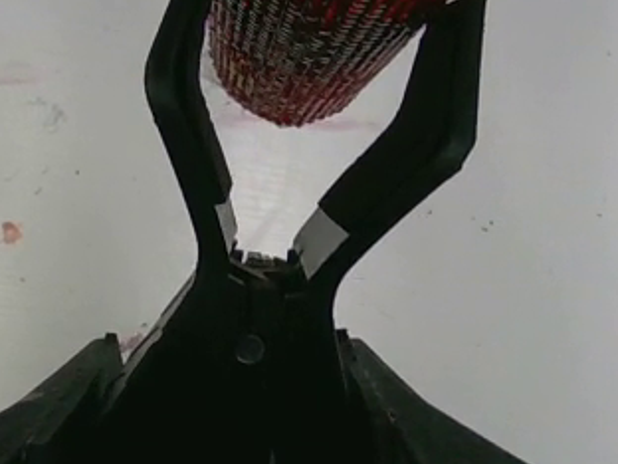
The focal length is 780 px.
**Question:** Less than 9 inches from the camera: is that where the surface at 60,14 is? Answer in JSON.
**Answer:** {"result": false}

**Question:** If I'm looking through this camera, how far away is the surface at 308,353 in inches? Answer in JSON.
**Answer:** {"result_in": 4.6}

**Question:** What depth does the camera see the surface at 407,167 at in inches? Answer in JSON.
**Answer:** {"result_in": 4.1}

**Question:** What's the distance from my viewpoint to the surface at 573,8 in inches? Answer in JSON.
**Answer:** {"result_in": 20.7}

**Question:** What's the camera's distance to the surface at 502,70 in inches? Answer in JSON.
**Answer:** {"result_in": 19.7}

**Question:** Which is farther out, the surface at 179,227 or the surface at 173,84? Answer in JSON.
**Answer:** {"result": "surface at 179,227"}

